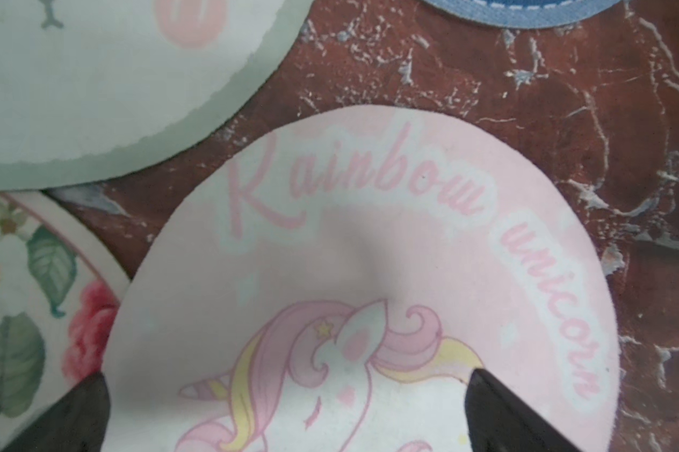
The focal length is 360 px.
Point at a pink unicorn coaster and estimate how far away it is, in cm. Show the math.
Pixel: (378, 257)
Edges: (123, 305), (612, 305)
Size in the image = 612 - 123 = 489 px
Physical size ~ 17.3 cm
Depth = focal length * physical size / size in the image = 360 * 17.3 / 489 = 12.7 cm
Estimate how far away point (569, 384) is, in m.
0.133
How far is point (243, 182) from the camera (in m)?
0.113
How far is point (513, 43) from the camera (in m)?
0.130
